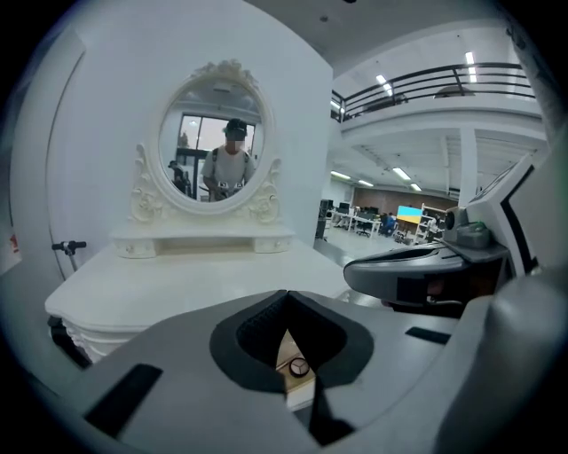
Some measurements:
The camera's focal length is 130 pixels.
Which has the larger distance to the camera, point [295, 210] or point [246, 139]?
Point [295, 210].
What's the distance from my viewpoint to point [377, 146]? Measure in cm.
Around 255.7 cm.
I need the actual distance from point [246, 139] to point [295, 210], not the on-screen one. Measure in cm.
Around 44.0 cm.
